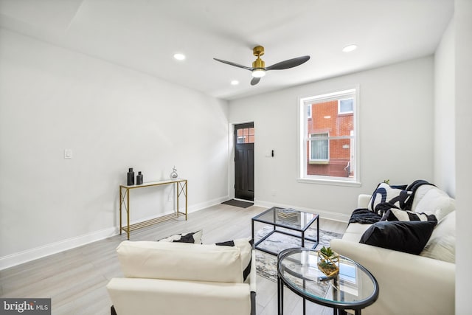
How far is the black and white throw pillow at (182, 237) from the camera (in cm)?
111.8
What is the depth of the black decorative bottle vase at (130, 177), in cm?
306.2
